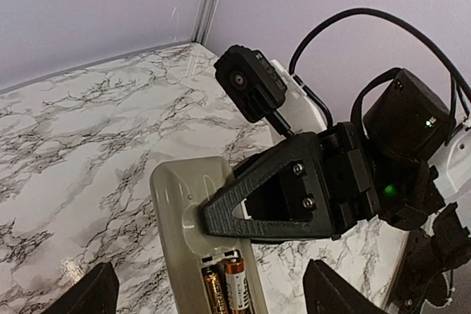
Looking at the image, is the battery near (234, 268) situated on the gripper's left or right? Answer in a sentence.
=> That's right.
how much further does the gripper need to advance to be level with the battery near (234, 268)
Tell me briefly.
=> Approx. 2.8 cm.
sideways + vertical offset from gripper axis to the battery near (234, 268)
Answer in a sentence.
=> Move the gripper 1.2 cm right and 2.9 cm down.
